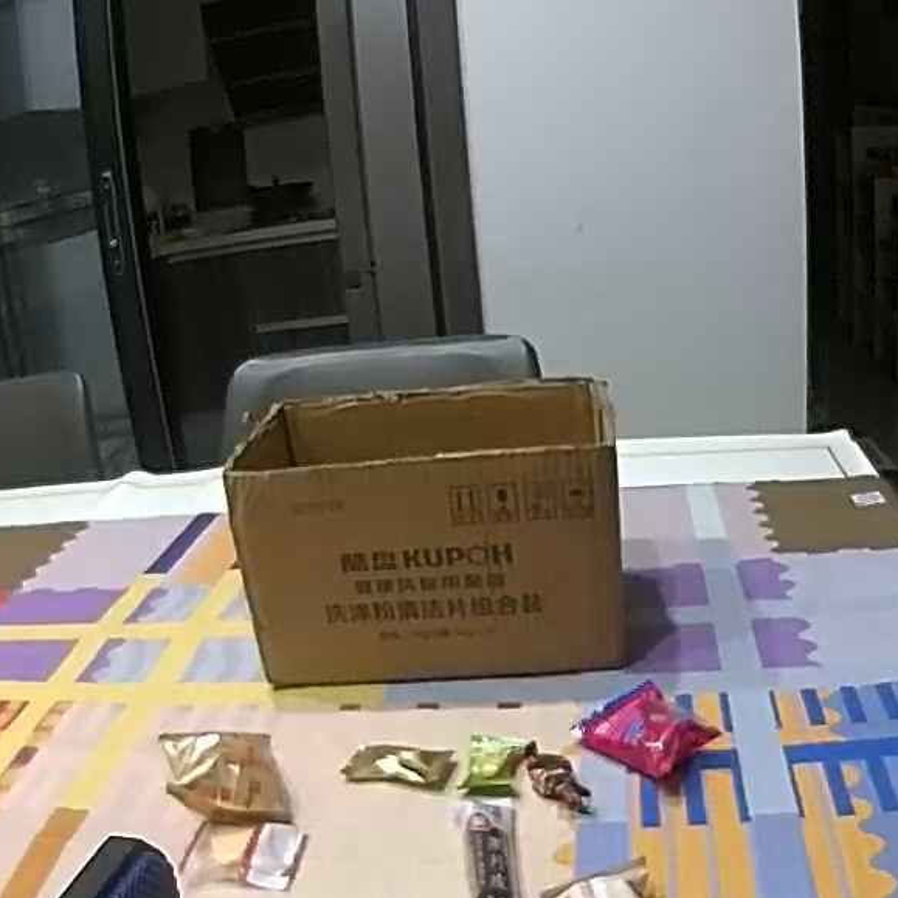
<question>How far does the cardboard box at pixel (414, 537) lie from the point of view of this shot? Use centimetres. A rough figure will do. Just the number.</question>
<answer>55</answer>
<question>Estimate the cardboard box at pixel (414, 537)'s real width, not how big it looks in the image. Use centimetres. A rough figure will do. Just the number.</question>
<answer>23</answer>
